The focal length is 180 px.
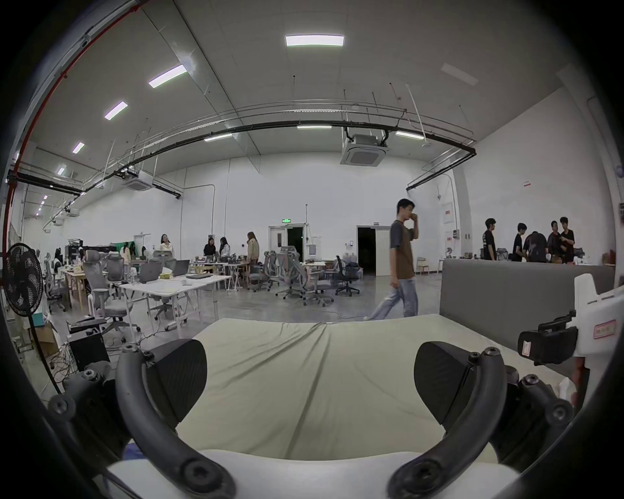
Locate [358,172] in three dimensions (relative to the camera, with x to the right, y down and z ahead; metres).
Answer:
(1.908, -3.240, 7.088)

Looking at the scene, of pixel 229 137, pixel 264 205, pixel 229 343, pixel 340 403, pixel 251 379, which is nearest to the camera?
pixel 340 403

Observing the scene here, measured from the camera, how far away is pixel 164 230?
725.5 centimetres

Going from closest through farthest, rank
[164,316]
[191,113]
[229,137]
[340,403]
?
[340,403] < [164,316] < [191,113] < [229,137]

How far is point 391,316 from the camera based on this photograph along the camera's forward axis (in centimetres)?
278.6

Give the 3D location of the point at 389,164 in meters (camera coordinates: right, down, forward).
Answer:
(3.363, -3.744, 7.026)

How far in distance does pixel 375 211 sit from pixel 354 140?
401.6cm

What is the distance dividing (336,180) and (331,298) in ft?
16.570

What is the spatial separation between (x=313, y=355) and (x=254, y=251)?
15.990 ft

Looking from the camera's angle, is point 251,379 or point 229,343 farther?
point 229,343

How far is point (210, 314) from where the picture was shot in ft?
9.369

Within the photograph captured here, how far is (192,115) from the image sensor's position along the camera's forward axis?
12.188 ft

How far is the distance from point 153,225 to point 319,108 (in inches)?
371.16

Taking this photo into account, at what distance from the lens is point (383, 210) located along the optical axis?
7.051 m

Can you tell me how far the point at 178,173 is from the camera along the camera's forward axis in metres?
7.284

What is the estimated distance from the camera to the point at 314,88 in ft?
11.702

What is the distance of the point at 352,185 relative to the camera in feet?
23.293

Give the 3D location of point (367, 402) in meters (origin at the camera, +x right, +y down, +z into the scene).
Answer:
(0.211, 0.588, 0.535)

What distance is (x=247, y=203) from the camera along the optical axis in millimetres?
7211

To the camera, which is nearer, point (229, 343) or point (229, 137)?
point (229, 343)

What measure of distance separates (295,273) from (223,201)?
542.4 centimetres

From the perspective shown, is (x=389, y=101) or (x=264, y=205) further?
(x=264, y=205)

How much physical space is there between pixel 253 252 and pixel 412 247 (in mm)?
6157
